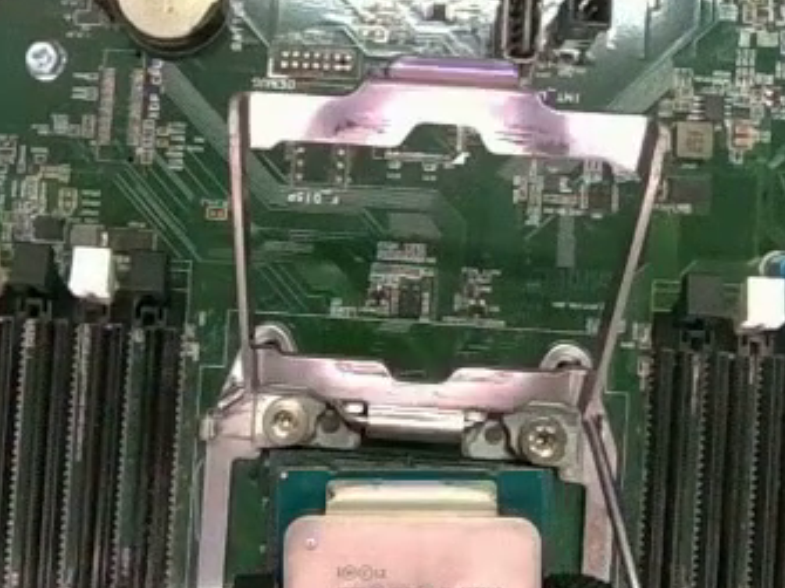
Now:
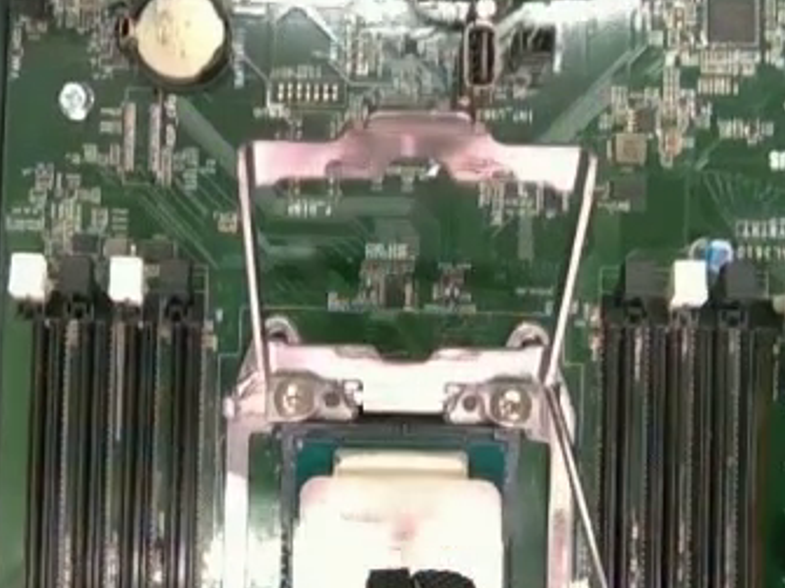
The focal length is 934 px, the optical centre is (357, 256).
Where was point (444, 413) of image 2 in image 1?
[462, 444]
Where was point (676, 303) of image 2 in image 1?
[747, 325]
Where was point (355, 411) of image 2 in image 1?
[356, 437]
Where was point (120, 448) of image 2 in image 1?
[80, 470]
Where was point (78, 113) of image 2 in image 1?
[47, 76]
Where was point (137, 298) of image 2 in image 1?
[103, 295]
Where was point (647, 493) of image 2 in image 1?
[700, 549]
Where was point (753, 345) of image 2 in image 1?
out of view
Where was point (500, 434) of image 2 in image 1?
[531, 470]
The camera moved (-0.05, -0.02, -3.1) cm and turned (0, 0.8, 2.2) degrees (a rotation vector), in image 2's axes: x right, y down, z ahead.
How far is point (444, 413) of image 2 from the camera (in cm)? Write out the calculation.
In image 1: (462, 444)
Lens distortion: small
With the camera's turn undone = (462, 444) rotated by (0, -0.8, -2.2) degrees = (456, 440)
Parallax in y = 440 - 413 = 27 px
Pixels from centre = 440 - 256 = 184 px
Depth = (focal length * move down - pixels from centre * move ahead) / parallax = (934 * (-0.02) - 184 * (-3.1)) / 27 = (-18.68 - (-570.4)) / 27 = 551.72 / 27 = 20.4 cm
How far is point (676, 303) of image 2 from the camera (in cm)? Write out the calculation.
In image 1: (747, 325)
Lens distortion: small
With the camera's turn undone = (747, 325) rotated by (0, -0.8, -2.2) degrees = (734, 310)
Parallax in x = 734 - 676 = 58 px
Pixels from centre = 734 - 357 = 377 px
Depth = (focal length * move right - pixels from centre * move ahead) / parallax = (934 * (-0.05) - 377 * (-3.1)) / 58 = (-46.7 - (-1168.7)) / 58 = 1122 / 58 = 19.3 cm
